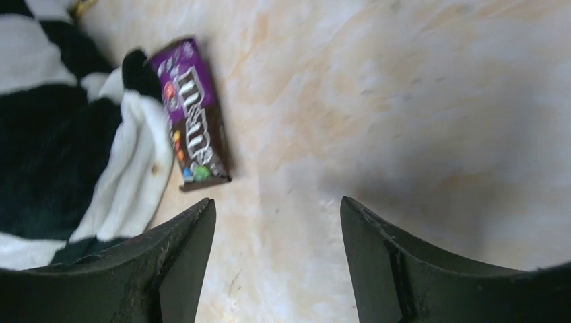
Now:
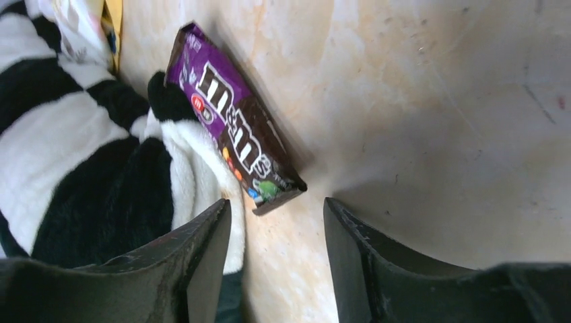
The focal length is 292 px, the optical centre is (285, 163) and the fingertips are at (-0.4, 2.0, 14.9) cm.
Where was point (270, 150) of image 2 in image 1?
[216, 146]
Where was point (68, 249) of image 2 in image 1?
out of view
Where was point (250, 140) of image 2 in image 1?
[202, 134]
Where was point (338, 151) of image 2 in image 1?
[261, 163]
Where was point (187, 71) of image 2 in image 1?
[172, 64]
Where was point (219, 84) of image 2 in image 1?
[194, 85]
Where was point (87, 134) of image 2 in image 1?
[31, 65]
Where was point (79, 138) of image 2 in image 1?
[21, 65]
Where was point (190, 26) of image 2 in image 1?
[190, 39]
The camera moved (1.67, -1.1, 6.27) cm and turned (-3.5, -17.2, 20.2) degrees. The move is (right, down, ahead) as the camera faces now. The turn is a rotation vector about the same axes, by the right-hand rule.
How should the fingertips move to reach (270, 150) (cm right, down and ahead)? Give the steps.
Match in image 1: (216, 146)
Lens distortion: small
Corrected for the turn = (216, 146) rotated by (3.5, 17.2, -20.2) degrees = (298, 138)
Parallax in x = 298 - 270 = 28 px
Pixels from centre = 298 - 285 = 13 px
Depth = (focal length * move right - pixels from centre * move ahead) / parallax = (292 * 1.67 - 13 * 6.27) / 28 = (487.64 - 81.51) / 28 = 406.13 / 28 = 14.5 cm
Right of the camera = (x - centre x) * depth / focal length = (270 - 285) * 14.5 / 292 = -0.7 cm
Down from the camera = (y - centre y) * depth / focal length = (150 - 163) * 14.5 / 292 = -0.6 cm
From the fingertips = (right, down, depth) - fingertips = (-0.7, -0.6, 14.5) - (-0.4, 2.0, 14.9) = (-0.3, -2.6, -0.4) cm
If I closed now, would that point be between the fingertips? no
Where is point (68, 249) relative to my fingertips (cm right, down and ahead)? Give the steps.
Match in image 1: out of view, so can't triangulate
Depth: about 23.0 cm
Right of the camera: about -17.4 cm
Down from the camera: about 6.9 cm
From the fingertips = (right, down, depth) - fingertips = (-17.4, 6.9, 23.0) - (-0.4, 2.0, 14.9) = (-17.0, 4.9, 8.1) cm
If I closed now, would that point be between the fingertips? no
